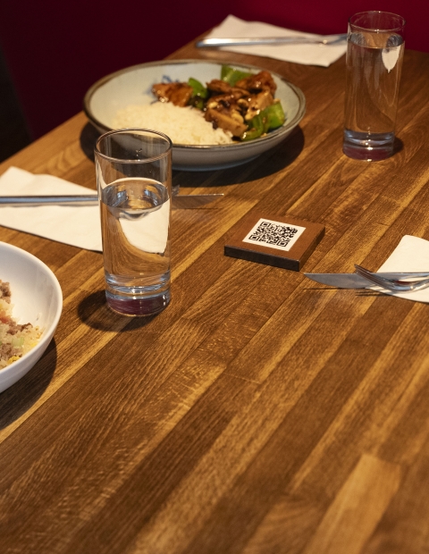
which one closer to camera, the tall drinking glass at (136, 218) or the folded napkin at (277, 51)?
the tall drinking glass

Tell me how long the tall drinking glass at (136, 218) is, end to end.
approximately 148 mm

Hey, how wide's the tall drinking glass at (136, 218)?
approximately 54 mm

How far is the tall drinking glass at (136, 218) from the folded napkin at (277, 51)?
approximately 521 mm

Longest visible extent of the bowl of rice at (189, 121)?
approximately 214 mm

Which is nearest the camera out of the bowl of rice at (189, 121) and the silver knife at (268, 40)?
the bowl of rice

